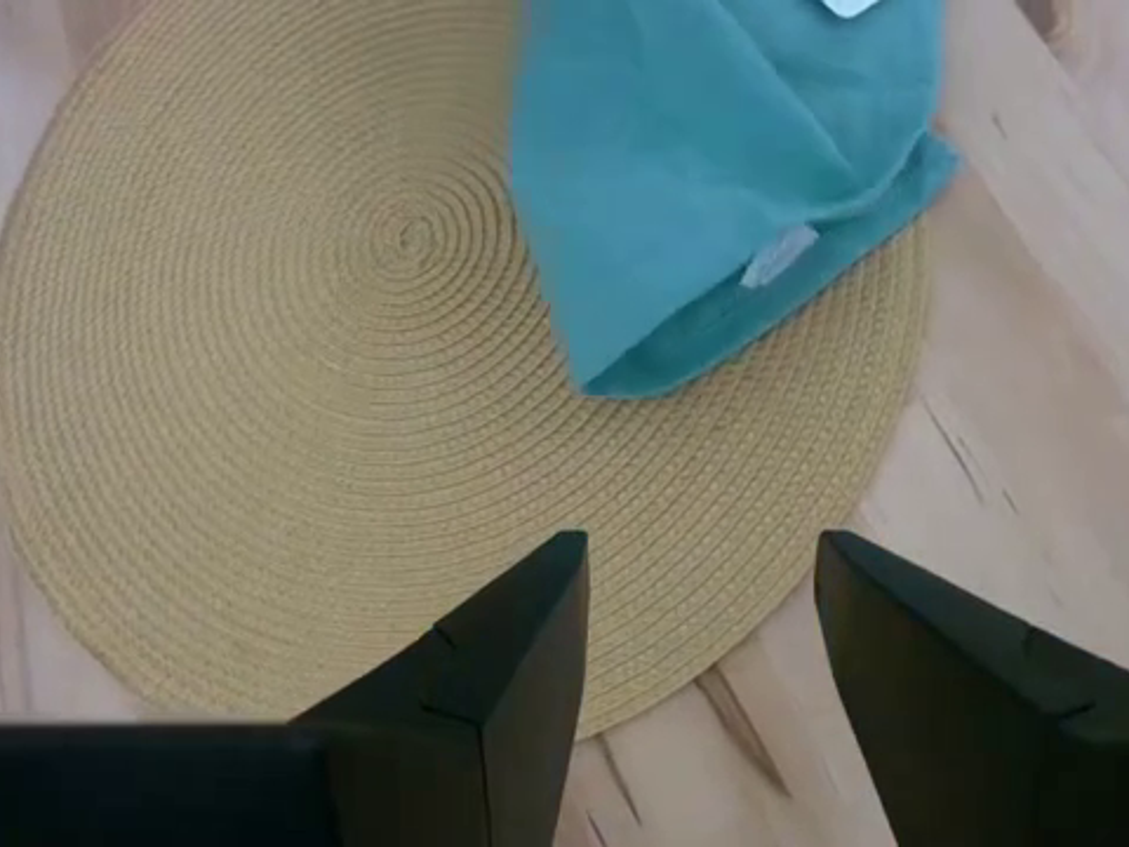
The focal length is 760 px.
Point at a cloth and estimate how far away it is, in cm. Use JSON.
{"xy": [723, 116], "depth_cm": 24.2}
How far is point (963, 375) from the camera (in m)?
0.24
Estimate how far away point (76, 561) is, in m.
0.28
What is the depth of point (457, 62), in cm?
30.2
